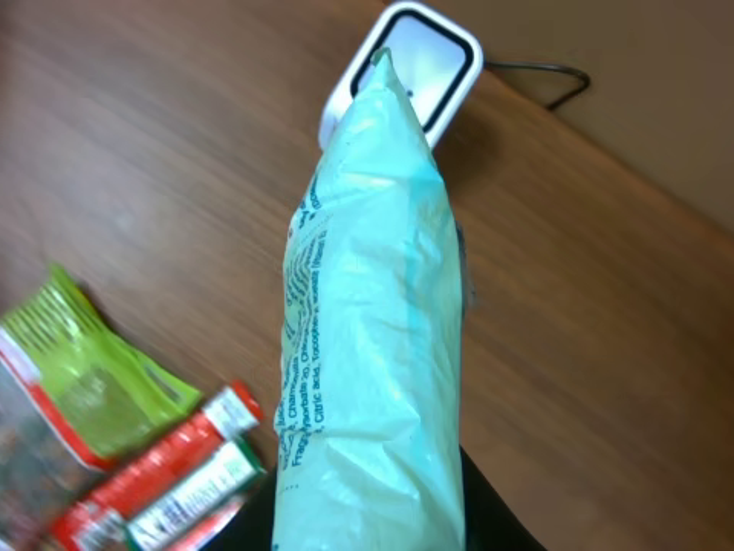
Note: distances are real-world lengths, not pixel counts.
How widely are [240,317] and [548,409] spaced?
0.852 ft

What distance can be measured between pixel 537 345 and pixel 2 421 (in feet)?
1.310

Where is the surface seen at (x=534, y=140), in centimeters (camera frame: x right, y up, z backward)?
(16.0, 12.9, -46.9)

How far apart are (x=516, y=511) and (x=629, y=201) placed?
299 mm

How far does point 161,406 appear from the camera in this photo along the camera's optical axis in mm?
358

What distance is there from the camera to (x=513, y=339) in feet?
1.362

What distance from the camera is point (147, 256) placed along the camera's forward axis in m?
0.398

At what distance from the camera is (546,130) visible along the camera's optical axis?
47.3 cm

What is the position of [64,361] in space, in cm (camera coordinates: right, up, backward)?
(-21.2, -6.1, -35.0)

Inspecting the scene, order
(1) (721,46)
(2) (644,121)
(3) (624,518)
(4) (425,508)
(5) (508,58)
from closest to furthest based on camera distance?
(4) (425,508), (1) (721,46), (3) (624,518), (2) (644,121), (5) (508,58)

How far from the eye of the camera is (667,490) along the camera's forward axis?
39.6 cm

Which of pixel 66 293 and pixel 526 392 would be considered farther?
pixel 526 392

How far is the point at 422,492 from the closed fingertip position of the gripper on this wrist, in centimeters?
3.7

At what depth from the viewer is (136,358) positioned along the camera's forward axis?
14.27 inches

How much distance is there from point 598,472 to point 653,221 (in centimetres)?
23.6

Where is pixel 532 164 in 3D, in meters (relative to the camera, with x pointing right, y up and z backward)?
(0.156, 0.104, -0.461)

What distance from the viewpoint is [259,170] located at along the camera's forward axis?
0.428 metres

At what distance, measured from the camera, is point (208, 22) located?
1.514ft

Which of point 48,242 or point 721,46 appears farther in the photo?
point 48,242

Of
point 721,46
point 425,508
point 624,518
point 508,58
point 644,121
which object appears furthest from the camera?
point 508,58

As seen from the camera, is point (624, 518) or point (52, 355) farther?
point (624, 518)

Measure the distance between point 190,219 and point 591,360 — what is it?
0.357 meters

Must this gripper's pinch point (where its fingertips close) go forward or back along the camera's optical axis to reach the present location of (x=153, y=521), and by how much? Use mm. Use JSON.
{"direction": "forward", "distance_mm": 230}

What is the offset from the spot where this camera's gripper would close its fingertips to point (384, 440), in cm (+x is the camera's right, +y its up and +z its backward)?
(0.0, 1.4, 3.3)

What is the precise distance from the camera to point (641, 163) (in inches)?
18.32

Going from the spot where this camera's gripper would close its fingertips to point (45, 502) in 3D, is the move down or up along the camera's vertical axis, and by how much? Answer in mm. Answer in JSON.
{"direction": "down", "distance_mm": 115}

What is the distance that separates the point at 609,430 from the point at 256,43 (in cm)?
46.3
